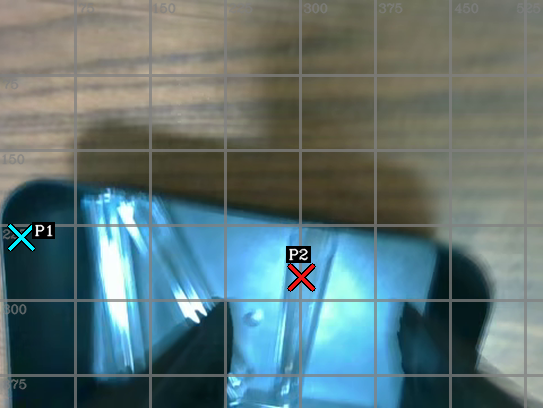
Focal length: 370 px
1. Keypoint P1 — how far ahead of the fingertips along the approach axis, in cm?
about 4.3 centimeters
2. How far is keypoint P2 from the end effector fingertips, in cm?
about 8.2 centimeters
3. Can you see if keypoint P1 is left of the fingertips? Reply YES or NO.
YES
